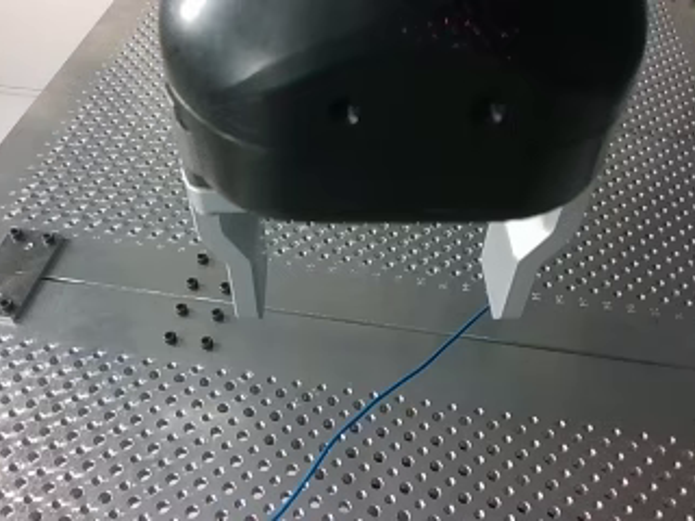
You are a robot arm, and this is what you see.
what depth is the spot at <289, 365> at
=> 51.8 centimeters
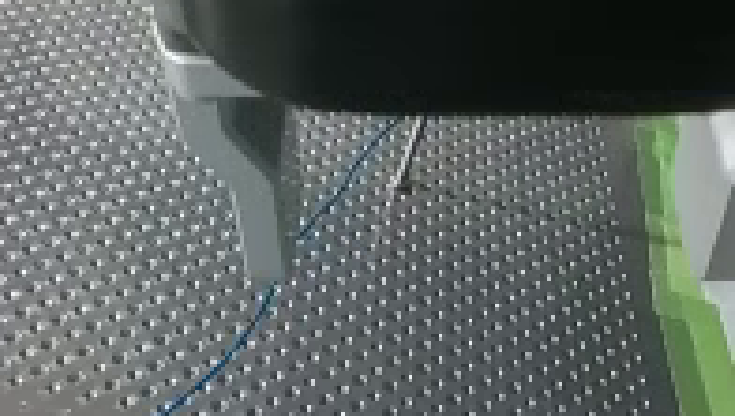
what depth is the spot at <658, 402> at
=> 73.7 centimeters
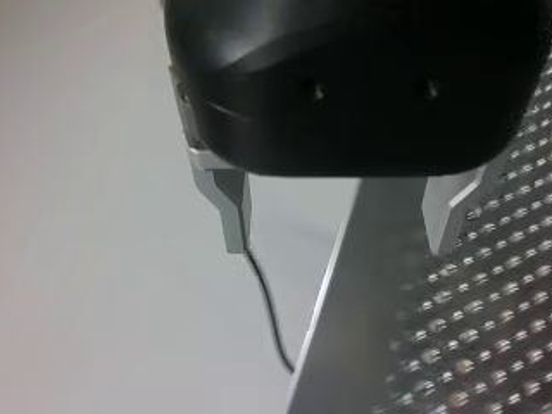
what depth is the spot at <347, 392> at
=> 30.1 centimeters
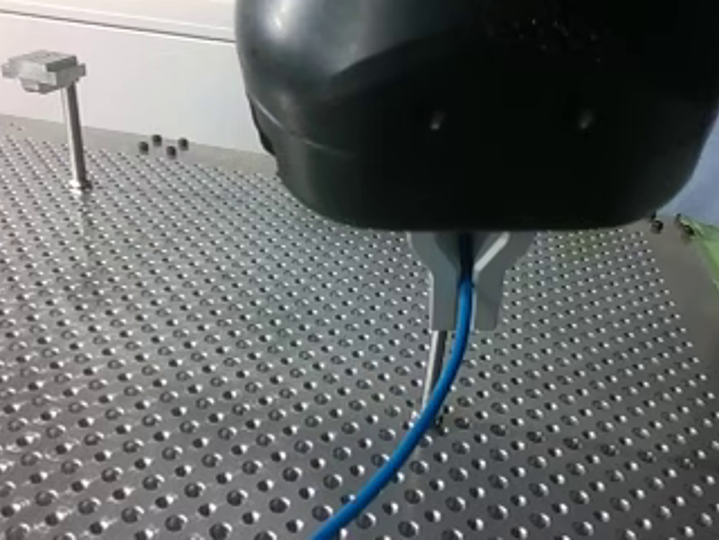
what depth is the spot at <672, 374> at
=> 43.0 centimeters
